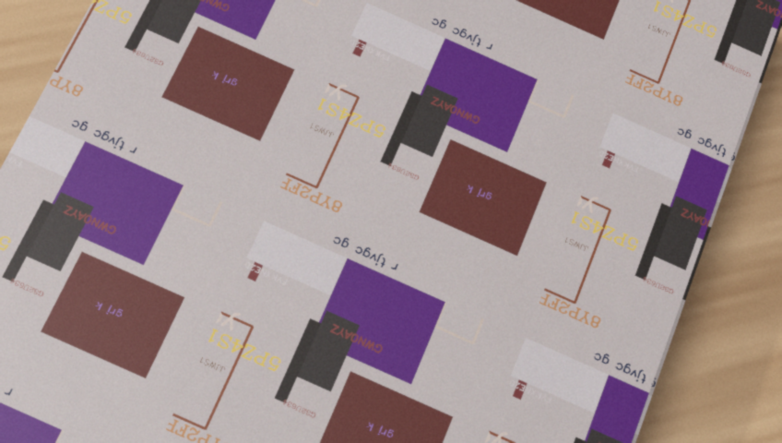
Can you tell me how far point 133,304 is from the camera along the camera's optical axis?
1.603ft

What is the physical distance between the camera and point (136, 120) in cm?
50.8

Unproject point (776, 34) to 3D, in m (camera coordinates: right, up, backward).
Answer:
(0.098, 0.048, -0.557)

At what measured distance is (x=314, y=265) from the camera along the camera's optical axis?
50.2cm

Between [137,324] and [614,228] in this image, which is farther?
[614,228]

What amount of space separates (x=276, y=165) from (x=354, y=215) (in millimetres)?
22

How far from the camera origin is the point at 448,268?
1.668 feet

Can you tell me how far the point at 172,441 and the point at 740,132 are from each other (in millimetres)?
165

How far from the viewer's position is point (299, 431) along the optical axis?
1.586 feet

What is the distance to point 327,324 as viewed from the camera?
49.6cm

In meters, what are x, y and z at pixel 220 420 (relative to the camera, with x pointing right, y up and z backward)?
(-0.037, -0.044, -0.481)

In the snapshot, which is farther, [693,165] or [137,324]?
[693,165]

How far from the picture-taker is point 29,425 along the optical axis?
1.547 feet

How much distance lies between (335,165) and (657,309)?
83 millimetres

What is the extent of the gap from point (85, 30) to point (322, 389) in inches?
4.08

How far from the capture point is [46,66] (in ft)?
1.75

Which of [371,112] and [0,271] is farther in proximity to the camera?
[371,112]

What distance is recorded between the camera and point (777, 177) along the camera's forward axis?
563 millimetres

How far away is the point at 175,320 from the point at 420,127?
79 millimetres

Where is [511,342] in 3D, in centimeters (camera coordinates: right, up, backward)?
(2.8, -2.8, -50.4)

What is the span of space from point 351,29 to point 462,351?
0.09m
